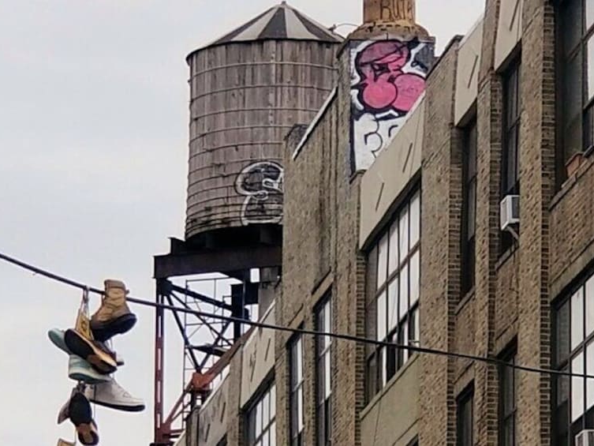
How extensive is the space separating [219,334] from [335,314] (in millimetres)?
22227

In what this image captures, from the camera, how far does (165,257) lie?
61.6 m

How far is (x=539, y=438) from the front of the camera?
1212 inches

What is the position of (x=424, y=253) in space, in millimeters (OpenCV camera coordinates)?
(1782, 429, 37131)

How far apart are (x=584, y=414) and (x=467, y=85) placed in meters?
7.06

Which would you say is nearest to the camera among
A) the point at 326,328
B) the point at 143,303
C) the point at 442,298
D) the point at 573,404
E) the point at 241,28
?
the point at 143,303

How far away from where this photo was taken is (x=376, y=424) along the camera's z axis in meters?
39.6

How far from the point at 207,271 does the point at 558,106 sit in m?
29.6

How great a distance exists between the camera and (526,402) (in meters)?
31.5

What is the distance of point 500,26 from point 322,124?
10324 mm

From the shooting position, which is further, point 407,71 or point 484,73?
point 407,71

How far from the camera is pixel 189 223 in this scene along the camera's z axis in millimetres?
61867

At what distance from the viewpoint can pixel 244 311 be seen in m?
62.7

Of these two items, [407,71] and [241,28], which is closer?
[407,71]

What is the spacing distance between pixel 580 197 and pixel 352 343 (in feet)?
35.9

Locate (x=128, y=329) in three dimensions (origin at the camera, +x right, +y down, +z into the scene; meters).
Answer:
(-1.51, 0.95, 23.73)

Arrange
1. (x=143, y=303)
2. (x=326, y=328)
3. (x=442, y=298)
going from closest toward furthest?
(x=143, y=303) < (x=442, y=298) < (x=326, y=328)

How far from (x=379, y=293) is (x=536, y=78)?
8.94m

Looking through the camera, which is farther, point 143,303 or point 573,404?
point 573,404

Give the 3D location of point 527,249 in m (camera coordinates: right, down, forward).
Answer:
(2.76, 0.31, 31.95)

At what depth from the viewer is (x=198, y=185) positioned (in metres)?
61.7

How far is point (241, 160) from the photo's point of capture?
200 feet

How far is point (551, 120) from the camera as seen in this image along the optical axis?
31573 mm
